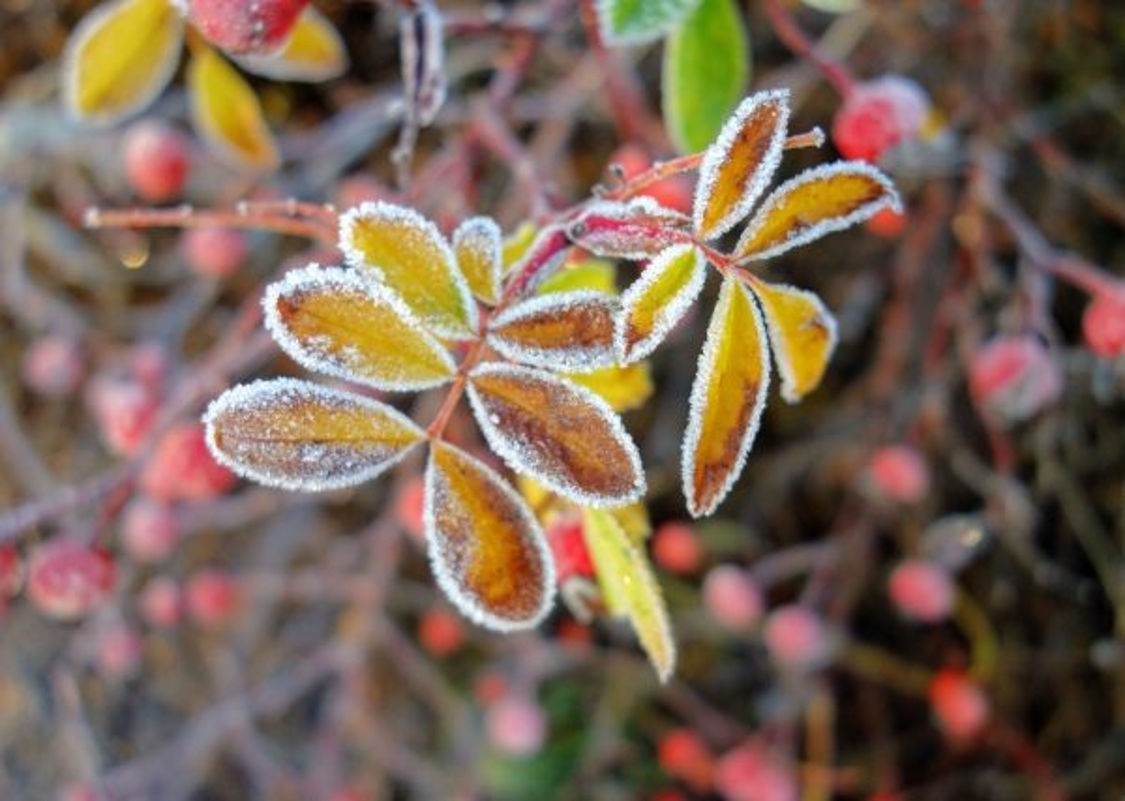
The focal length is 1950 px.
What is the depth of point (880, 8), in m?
0.393
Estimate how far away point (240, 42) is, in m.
0.235
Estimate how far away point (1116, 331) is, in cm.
28.9
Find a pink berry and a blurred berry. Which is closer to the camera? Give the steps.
Pink berry: at (1015, 377), depth: about 31.6 cm
Blurred berry: at (880, 117), depth: about 27.2 cm
Comparison: 27.2 < 31.6
Answer: blurred berry
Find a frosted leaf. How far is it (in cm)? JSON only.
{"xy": [724, 400], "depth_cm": 20.2}
